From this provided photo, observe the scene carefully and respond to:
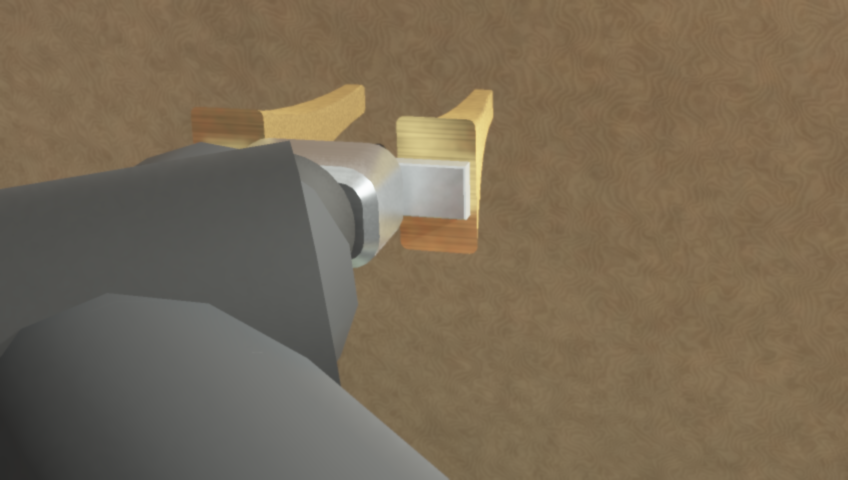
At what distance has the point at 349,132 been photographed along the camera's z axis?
0.67 meters

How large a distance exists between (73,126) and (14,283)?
21.57 inches

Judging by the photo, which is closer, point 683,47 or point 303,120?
point 303,120

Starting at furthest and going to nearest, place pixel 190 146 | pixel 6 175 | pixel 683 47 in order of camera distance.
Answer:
1. pixel 6 175
2. pixel 683 47
3. pixel 190 146

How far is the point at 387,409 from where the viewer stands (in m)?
0.85

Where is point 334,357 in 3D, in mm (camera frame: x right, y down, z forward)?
(-16, 21, 243)

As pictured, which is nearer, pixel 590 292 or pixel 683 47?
pixel 683 47

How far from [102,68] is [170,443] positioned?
0.56 metres

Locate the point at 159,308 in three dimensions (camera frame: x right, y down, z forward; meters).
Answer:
(-0.046, 0.012, 0.239)

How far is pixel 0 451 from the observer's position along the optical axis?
21.9 cm

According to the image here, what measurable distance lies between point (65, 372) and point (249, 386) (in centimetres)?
3.4

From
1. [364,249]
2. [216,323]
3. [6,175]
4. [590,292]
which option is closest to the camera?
[216,323]

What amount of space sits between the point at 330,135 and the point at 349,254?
153 mm

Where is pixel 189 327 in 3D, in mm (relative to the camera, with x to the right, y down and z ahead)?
(-40, 15, 231)

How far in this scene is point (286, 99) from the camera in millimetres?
676

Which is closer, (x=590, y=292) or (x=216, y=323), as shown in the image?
(x=216, y=323)

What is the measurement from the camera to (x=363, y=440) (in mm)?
196

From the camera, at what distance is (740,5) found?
520 millimetres

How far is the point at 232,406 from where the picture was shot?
20.2cm

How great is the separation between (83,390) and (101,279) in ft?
0.11

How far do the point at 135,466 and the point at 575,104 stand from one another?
42.5cm

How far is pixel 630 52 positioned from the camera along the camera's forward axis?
0.56 meters

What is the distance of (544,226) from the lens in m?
0.66
